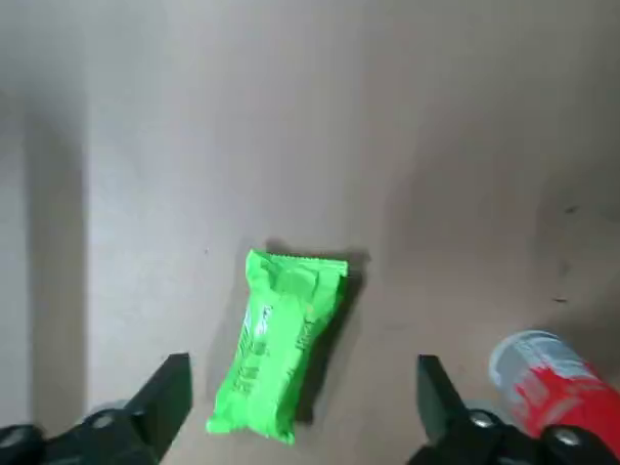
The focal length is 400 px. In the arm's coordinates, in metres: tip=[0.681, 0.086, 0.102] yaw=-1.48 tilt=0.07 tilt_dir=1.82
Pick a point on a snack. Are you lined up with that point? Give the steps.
Snack: pixel (277, 341)
Where the gripper would land: (322, 302)
Offset right in the picture ~ -0.025 m
Offset up in the picture ~ -0.020 m
Picture right, in the arm's axes = (cos(yaw), sin(yaw)) = (cos(-1.48), sin(-1.48)) = (0.091, -0.996)
Picture up, in the arm's axes = (-sin(yaw), cos(yaw)) = (0.996, 0.091)
Move = offset right * picture right + offset up * picture up = -0.025 * (0.091, -0.996) + (-0.020) * (0.996, 0.091) = (-0.022, 0.023) m
New position = tip + move = (0.681, 0.086) + (-0.022, 0.023) = (0.659, 0.109) m
Distance to move = sqrt((-0.022)**2 + 0.023**2) = 0.032 m
Lined up (within 0.02 m)? 0.032 >= 0.02, so no
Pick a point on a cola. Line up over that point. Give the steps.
Cola: pixel (568, 389)
Where the gripper would land: (322, 302)
Offset right in the picture ~ 0.121 m
Offset up in the picture ~ -0.033 m
Picture right, in the arm's axes = (cos(yaw), sin(yaw)) = (cos(-1.48), sin(-1.48)) = (0.091, -0.996)
Picture up, in the arm's axes = (-sin(yaw), cos(yaw)) = (0.996, 0.091)
Move = offset right * picture right + offset up * picture up = 0.121 * (0.091, -0.996) + (-0.033) * (0.996, 0.091) = (-0.022, -0.124) m
New position = tip + move = (0.681, 0.086) + (-0.022, -0.124) = (0.659, -0.038) m
Distance to move = sqrt((-0.022)**2 + (-0.124)**2) = 0.126 m
Lined up already (within 0.02 m)? 0.126 >= 0.02, so no
